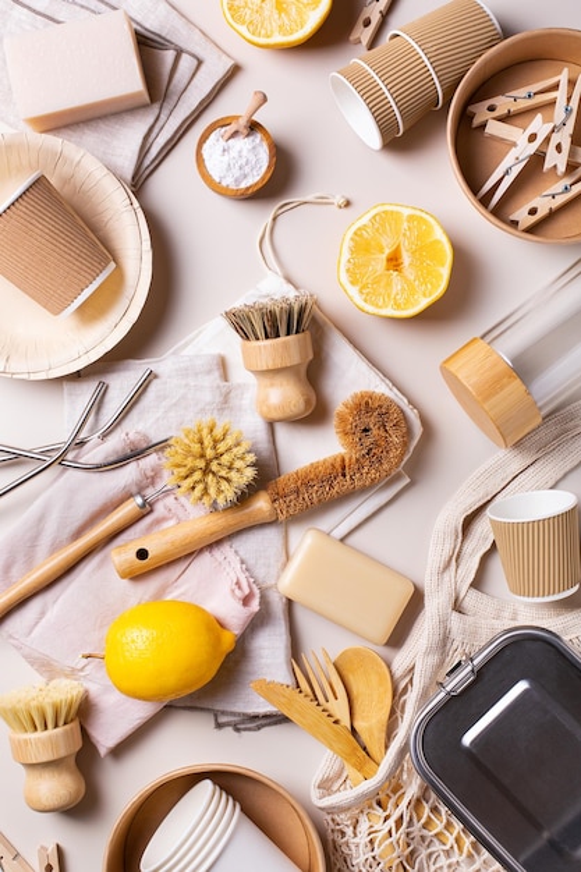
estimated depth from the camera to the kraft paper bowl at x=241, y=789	94 centimetres
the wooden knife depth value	92 centimetres
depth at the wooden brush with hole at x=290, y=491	93 centimetres
